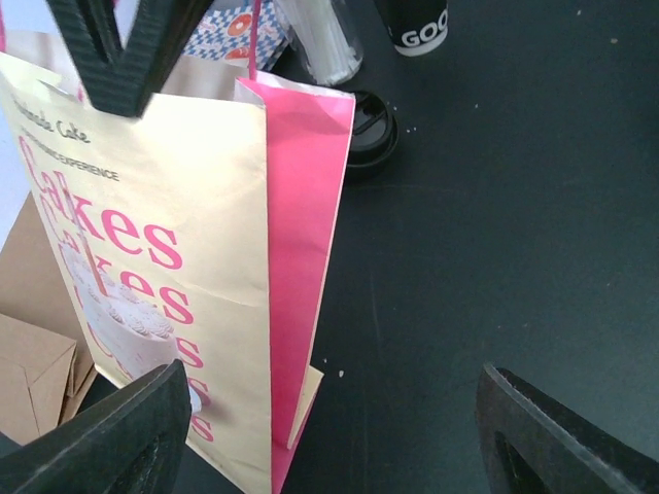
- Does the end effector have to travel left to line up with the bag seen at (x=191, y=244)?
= yes
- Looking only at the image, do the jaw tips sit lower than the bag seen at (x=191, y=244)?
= yes
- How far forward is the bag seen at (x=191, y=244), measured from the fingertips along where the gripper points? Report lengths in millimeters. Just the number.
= 77
